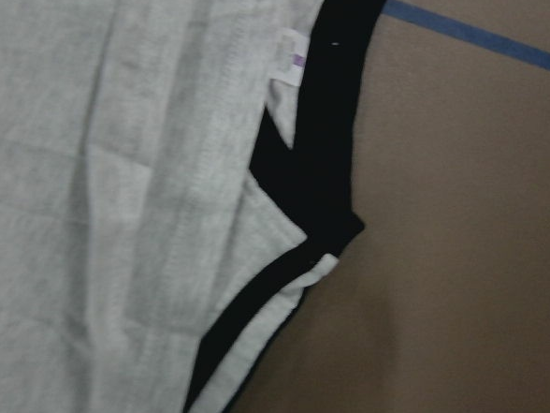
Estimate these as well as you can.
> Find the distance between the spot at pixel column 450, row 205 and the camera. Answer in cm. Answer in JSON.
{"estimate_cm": 20.6}
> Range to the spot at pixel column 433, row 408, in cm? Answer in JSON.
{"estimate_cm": 19.1}
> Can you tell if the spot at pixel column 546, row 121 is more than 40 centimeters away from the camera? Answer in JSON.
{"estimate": false}
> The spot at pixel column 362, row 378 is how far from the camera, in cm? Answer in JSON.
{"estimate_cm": 18.8}
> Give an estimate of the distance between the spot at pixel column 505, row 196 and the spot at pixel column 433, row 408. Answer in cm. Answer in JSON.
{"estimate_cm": 10.7}
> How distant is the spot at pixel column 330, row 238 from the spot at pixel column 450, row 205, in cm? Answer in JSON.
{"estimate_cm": 6.3}
